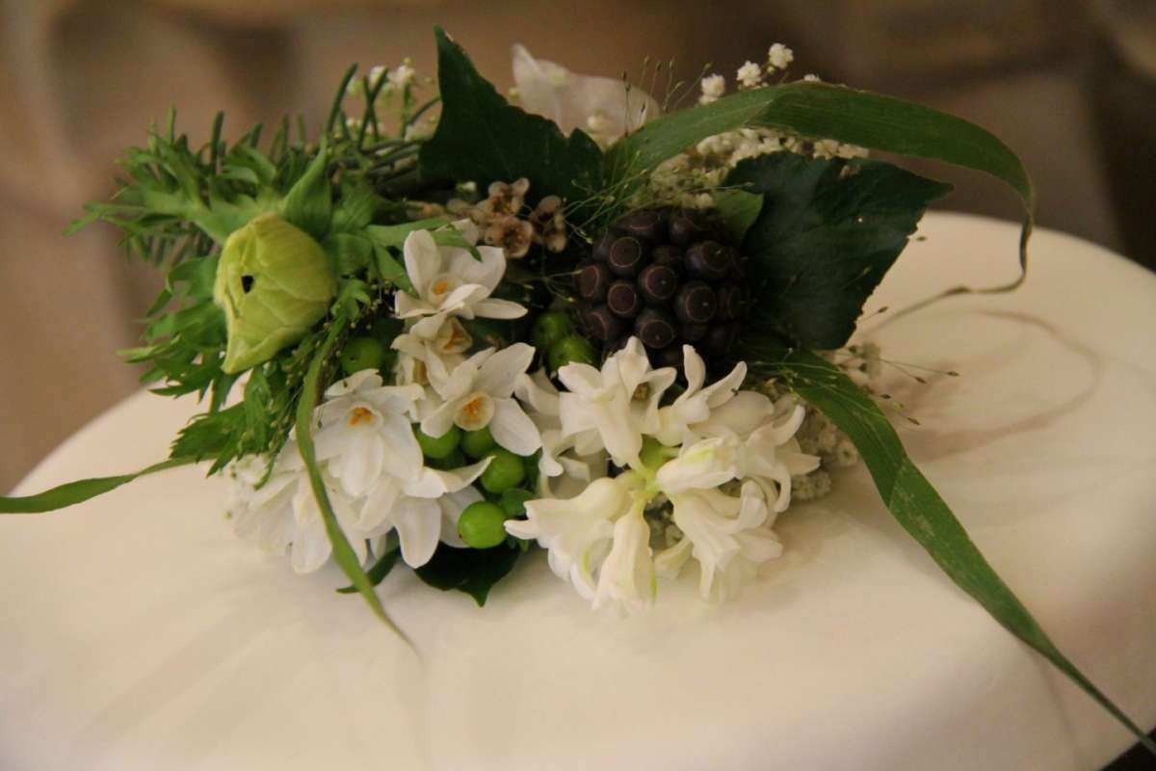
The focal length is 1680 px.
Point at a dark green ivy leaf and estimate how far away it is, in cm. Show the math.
Location: (825, 241)
Opposite edges: (764, 333), (875, 162)
Size in the image = √((875 − 764)² + (333 − 162)²) = 204 px
True size ≈ 5.1 cm
Depth = focal length × true size / size in the image = 1680 × 5.1 / 204 = 42.0 cm
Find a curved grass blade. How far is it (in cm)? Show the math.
Location: (838, 126)
Opposite edges: (617, 144), (1022, 164)
Size in the image = √((1022 − 617)² + (164 − 144)²) = 405 px
True size ≈ 9.7 cm
Depth = focal length × true size / size in the image = 1680 × 9.7 / 405 = 40.2 cm
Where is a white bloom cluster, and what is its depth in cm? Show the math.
Location: (389, 417)
Opposite edges: (295, 568), (503, 255)
Size in the image = √((503 − 295)² + (568 − 255)²) = 376 px
True size ≈ 9.1 cm
Depth = focal length × true size / size in the image = 1680 × 9.1 / 376 = 40.7 cm
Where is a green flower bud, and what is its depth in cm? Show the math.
Location: (270, 289)
Opposite edges: (247, 369), (288, 224)
Size in the image = √((288 − 247)² + (369 − 224)²) = 151 px
True size ≈ 3.6 cm
Depth = focal length × true size / size in the image = 1680 × 3.6 / 151 = 40.1 cm
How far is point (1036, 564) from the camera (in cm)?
39.0
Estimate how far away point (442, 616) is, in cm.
41.3
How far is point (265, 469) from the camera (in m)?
0.413
